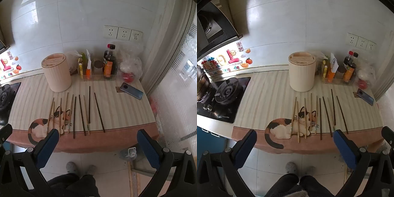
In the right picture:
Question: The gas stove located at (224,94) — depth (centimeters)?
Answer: 51.6

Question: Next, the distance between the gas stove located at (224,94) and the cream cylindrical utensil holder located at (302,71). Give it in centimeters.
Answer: 55.3

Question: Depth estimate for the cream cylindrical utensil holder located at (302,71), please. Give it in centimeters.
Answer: 44.5

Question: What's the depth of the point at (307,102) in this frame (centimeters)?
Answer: 50.5

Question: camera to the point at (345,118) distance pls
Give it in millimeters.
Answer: 435

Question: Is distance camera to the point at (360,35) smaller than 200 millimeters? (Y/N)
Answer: N

